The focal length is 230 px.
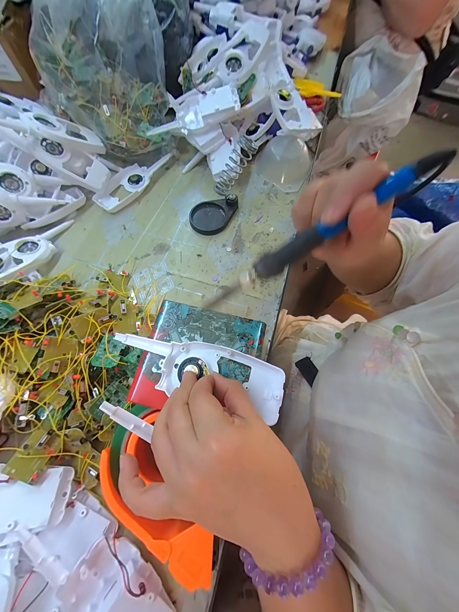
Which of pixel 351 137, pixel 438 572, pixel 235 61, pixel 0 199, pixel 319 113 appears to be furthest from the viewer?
pixel 351 137

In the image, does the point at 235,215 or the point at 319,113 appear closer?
the point at 235,215

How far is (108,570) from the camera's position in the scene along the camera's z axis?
22.4 cm

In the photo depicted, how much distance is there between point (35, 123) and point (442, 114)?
7.708 ft

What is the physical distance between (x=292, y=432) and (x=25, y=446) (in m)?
0.317

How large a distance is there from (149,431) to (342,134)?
0.898 m

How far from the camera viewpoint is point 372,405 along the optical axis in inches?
8.44

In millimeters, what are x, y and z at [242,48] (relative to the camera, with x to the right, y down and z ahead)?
(27, -535, 468)

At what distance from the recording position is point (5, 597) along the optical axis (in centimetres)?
19.1

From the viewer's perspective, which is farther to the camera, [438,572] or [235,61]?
[235,61]

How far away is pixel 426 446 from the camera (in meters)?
0.171

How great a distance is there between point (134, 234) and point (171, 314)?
225mm

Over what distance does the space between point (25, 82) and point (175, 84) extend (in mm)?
285

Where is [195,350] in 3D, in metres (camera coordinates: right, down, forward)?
(-0.034, 0.045, 0.226)

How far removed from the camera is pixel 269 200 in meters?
0.423

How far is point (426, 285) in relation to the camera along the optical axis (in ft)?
0.860

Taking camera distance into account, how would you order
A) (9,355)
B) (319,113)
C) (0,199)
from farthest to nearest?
(319,113)
(0,199)
(9,355)

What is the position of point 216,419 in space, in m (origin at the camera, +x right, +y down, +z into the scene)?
(-0.008, 0.073, 0.144)

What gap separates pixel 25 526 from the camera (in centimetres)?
21.1

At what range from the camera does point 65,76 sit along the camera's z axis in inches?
14.58

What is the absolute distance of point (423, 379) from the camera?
0.190 m

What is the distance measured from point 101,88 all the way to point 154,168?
14.2 centimetres

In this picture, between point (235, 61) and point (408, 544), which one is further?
point (235, 61)
